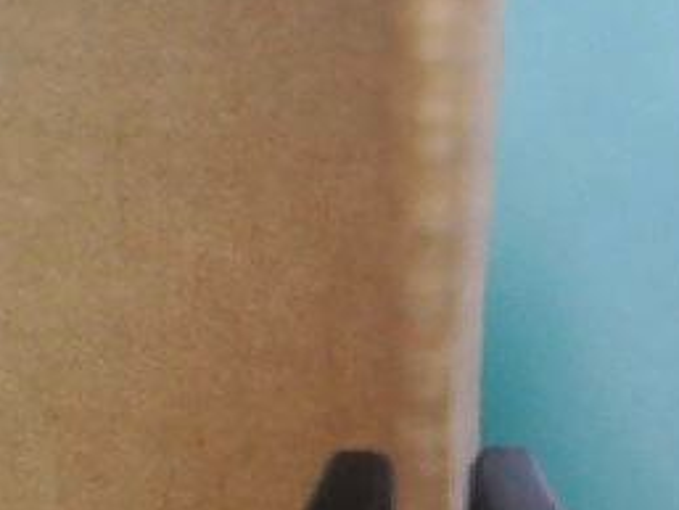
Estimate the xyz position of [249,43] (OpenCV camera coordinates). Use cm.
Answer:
(-1.1, -2.6, 15.7)

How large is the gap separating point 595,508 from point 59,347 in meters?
0.215

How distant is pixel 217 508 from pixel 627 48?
25.0 centimetres

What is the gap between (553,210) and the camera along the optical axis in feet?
1.241

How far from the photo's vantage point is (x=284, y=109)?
0.160 m

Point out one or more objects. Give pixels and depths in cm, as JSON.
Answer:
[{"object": "box wall", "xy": [1, 159], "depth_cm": 17.0}]

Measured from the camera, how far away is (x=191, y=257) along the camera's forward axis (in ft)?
0.558

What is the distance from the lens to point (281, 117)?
160mm

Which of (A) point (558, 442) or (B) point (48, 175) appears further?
(A) point (558, 442)

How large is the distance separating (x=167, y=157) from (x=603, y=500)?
0.750ft

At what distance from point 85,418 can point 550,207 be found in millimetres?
221

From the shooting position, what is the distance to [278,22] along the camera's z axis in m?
0.155

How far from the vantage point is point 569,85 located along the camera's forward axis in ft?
1.271

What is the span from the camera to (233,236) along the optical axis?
6.60 inches

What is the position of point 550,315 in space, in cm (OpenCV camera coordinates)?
(6.1, 1.7, 37.2)

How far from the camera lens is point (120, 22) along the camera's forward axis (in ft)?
0.521

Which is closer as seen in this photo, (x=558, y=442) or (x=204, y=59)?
(x=204, y=59)
